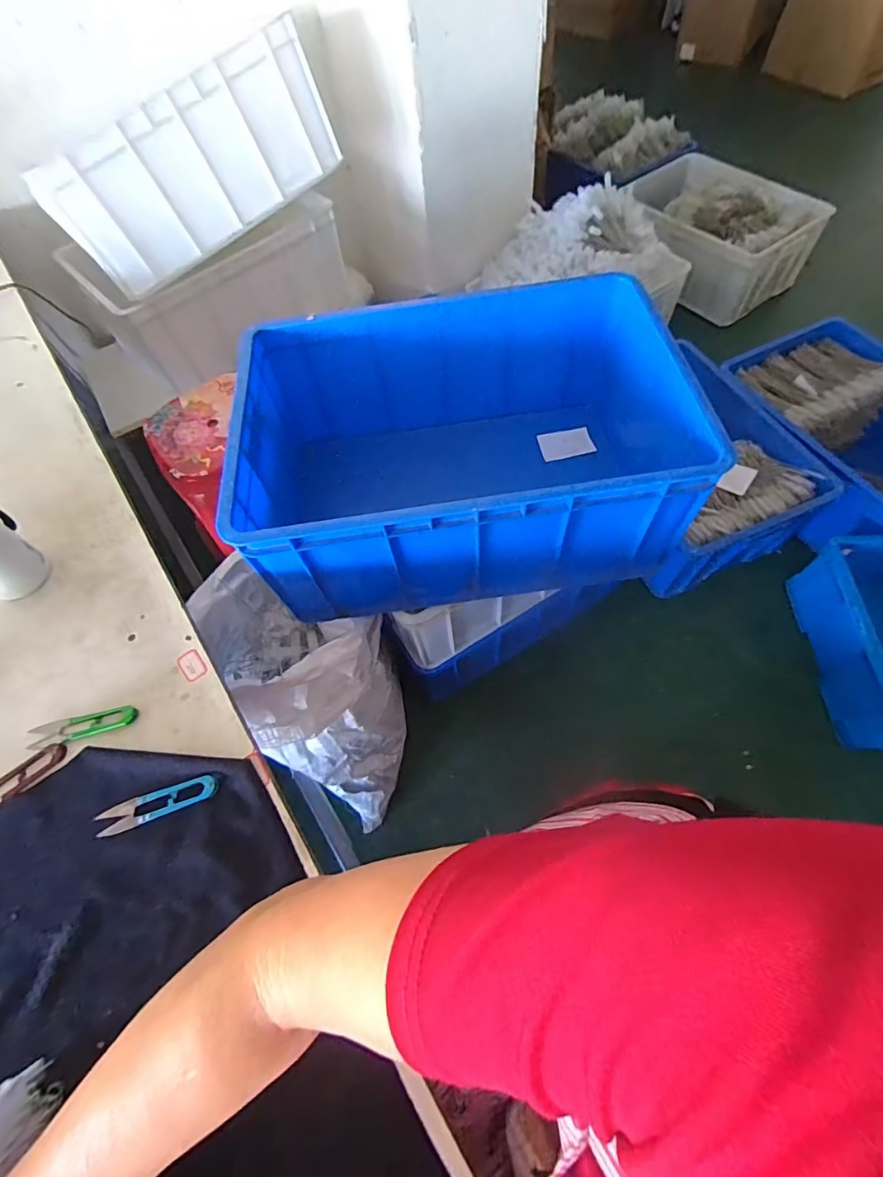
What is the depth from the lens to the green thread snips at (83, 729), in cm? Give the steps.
Edges: (29, 739), (138, 716)
Real size across the line of sight ≈ 12.3 cm
Size in the image = √((138 - 29)² + (739 - 716)²) = 111 px
Focal length ≈ 490 px
Distance = focal length × real size / size in the image = 490 × 12.3 / 111 = 54.3 cm
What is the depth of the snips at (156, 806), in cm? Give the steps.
Edges: (98, 831), (219, 783)
Real size across the line of sight ≈ 13.2 cm
Size in the image = √((219 - 98)² + (831 - 783)²) = 130 px
Distance = focal length × real size / size in the image = 490 × 13.2 / 130 = 49.8 cm
